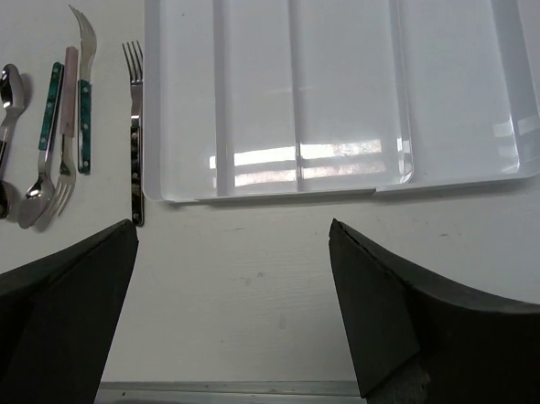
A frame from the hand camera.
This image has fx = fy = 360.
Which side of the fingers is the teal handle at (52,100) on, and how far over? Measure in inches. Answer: From here, 9.6 inches to the left.
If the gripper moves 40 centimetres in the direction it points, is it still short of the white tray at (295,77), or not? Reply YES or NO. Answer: NO.
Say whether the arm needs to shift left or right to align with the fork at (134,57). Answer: For the fork at (134,57), it's left.
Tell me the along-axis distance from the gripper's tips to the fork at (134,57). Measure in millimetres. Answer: 319 millimetres in the pointing direction.
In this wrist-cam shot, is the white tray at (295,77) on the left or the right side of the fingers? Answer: Right, I think.
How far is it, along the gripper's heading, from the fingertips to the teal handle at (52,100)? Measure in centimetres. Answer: About 29.0 centimetres, forward only.
